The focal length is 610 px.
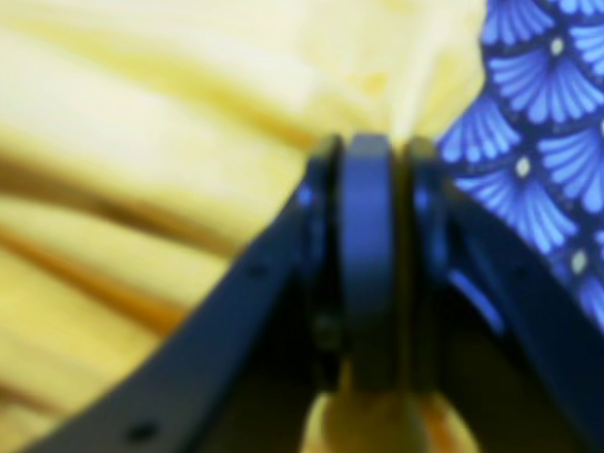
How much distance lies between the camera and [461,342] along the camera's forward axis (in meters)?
0.086

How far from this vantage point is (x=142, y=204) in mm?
134

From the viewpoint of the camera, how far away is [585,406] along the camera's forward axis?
57 mm

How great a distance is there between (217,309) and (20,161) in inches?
3.14

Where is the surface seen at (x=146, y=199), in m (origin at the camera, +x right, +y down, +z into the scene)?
(-0.032, -0.006, 0.133)

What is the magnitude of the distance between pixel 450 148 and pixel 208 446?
11.1 centimetres

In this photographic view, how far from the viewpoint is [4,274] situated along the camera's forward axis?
137 millimetres

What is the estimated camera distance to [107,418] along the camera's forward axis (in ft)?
0.207

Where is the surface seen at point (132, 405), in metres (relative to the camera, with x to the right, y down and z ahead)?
(-0.017, 0.018, 0.064)

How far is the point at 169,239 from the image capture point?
13.4 centimetres

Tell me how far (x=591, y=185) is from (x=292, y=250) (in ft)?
0.318

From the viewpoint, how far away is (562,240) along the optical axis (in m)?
0.143

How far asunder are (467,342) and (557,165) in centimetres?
8.5

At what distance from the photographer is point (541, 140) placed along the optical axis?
0.152 m

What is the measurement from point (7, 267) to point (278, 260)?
0.253 feet

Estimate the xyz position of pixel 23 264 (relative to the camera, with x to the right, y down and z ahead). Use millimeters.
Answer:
(-57, 8, 138)

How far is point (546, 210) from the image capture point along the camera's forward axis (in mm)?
146

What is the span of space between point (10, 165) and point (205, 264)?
0.155ft
